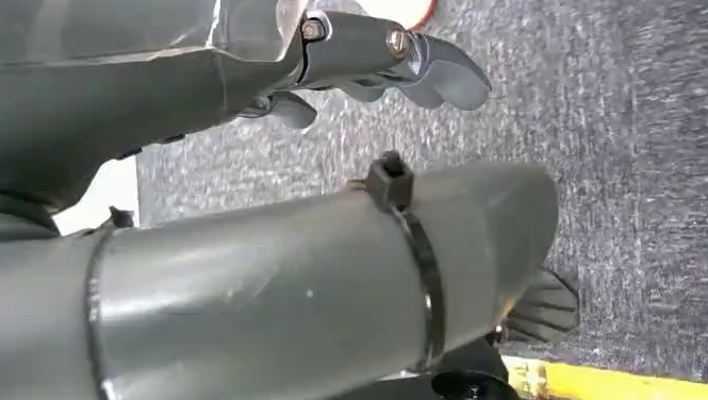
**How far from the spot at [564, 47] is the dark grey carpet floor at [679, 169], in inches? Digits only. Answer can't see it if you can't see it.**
7.8

